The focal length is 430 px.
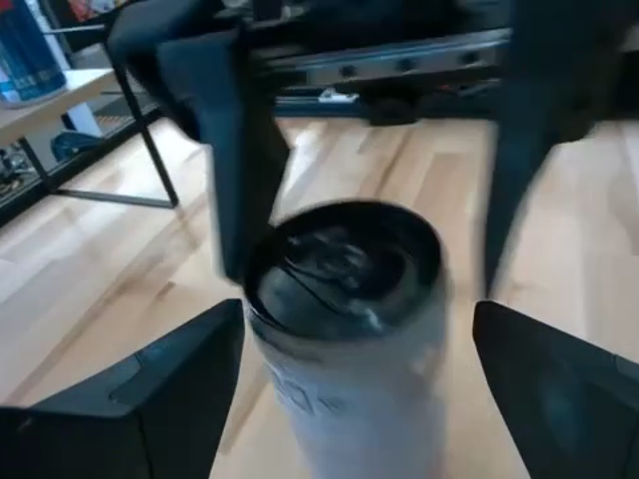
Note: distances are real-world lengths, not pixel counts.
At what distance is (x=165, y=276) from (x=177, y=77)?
0.263 m

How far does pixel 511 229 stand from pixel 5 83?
362mm

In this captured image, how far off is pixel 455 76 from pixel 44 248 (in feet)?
1.463

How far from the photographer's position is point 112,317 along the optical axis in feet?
1.115

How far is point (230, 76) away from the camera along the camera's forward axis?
13.2 centimetres

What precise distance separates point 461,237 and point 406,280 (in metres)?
0.261

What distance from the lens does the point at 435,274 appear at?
10.3cm

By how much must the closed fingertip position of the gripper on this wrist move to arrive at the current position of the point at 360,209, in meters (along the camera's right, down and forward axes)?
(0.001, -0.029, 0.015)

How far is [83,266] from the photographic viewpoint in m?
0.401

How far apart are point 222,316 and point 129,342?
0.257 metres

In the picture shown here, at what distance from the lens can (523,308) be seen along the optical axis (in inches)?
11.10

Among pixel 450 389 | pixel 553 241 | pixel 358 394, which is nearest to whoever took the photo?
pixel 358 394

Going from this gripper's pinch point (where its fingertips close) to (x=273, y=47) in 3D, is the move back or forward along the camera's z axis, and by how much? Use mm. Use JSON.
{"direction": "forward", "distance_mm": 35}

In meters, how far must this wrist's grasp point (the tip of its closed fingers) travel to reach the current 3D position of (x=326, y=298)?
0.012

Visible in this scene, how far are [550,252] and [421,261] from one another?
0.839 ft

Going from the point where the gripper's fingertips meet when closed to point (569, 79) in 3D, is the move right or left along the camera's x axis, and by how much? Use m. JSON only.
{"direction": "right", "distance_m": 0.051}

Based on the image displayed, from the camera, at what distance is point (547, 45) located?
0.102 metres

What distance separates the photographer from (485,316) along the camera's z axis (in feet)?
0.329

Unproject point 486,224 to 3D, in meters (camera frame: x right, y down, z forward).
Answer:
(0.040, -0.004, 0.103)

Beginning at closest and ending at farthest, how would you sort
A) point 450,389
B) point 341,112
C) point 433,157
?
point 450,389 < point 433,157 < point 341,112

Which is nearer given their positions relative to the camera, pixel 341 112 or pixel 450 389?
pixel 450 389

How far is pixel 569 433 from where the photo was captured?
71 mm

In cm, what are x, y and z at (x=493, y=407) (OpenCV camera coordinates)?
(9.5, 9.2, 23.3)

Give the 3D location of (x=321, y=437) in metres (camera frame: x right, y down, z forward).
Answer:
(0.001, 0.053, 0.115)

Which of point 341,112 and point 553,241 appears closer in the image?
point 553,241

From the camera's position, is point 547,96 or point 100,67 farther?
point 100,67

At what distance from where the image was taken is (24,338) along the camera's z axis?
0.337m
